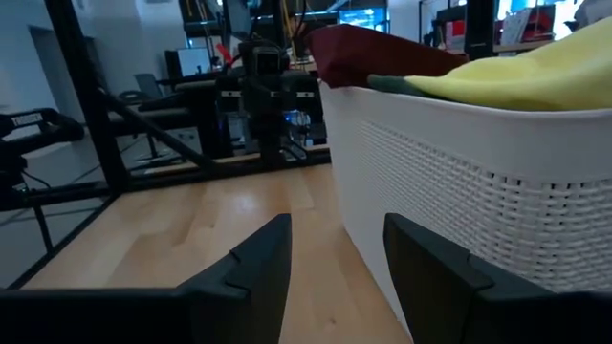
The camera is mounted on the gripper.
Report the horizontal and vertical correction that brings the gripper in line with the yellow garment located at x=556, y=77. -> right 8.0cm / up 4.9cm
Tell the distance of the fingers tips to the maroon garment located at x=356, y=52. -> approximately 18.0cm
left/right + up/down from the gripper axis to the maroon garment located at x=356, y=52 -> right 2.6cm / up 6.0cm
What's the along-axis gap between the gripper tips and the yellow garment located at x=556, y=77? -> approximately 2.2cm
